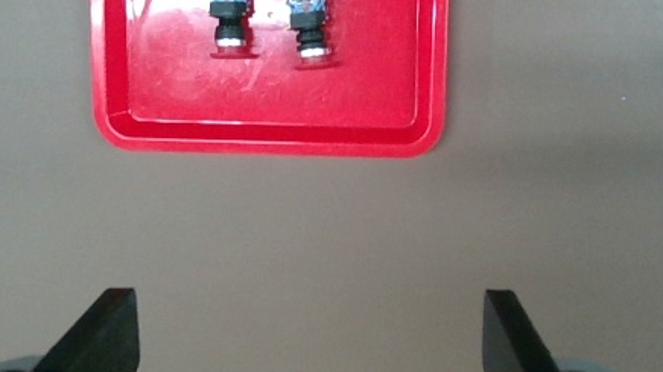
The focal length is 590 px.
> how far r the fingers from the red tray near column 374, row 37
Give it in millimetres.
426 mm
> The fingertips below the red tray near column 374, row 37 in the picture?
yes
